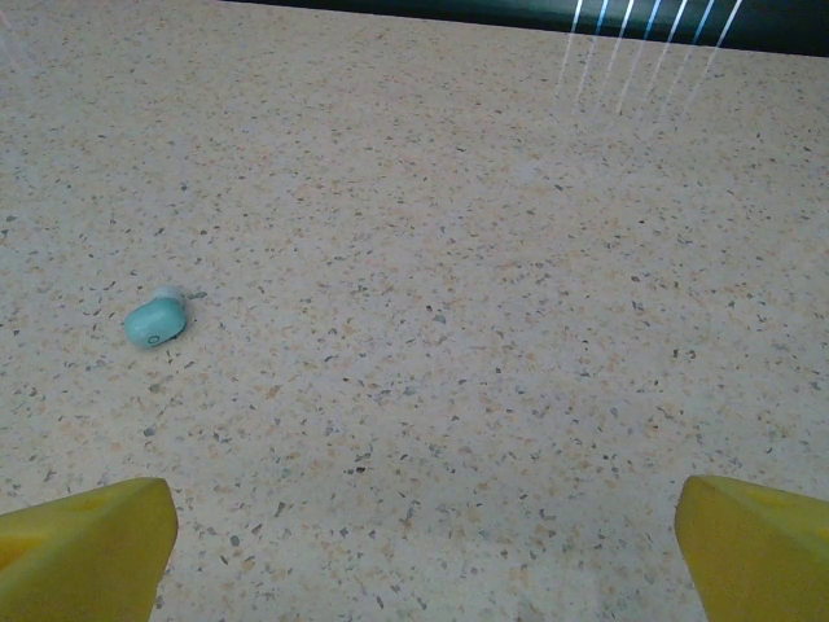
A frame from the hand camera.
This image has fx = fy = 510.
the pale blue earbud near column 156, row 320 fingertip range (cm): 14.0
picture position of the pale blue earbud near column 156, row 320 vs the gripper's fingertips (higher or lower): higher
